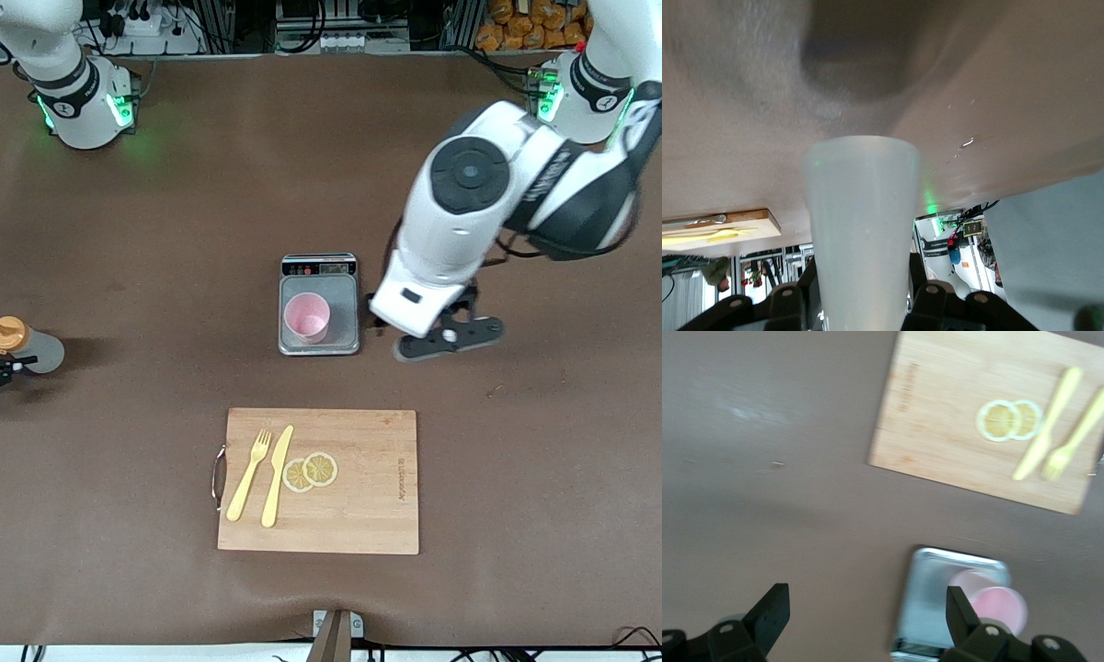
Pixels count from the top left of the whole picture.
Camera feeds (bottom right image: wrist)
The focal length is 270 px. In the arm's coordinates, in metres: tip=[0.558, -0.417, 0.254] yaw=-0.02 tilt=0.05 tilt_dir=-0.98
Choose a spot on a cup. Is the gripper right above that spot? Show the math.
Cup: pixel (998, 608)
Where the gripper would land: (874, 518)
Offset right in the picture ≈ 0.157 m
Offset up in the picture ≈ -0.102 m
Picture right, in the arm's axes = (cos(yaw), sin(yaw)) = (cos(-0.02), sin(-0.02)) = (1.000, -0.020)
Picture up, in the arm's axes = (-sin(yaw), cos(yaw)) = (0.020, 1.000)
Move = offset right × picture right + offset up × picture up = 0.157 × (1.000, -0.020) + (-0.102) × (0.020, 1.000) = (0.155, -0.105) m
New position = tip + move = (0.558, -0.417) + (0.155, -0.105) = (0.713, -0.522) m
Distance to move = √(0.155² + (-0.105)²) = 0.187 m
Lined up (within 0.02 m)? 0.187 ≥ 0.02, so no
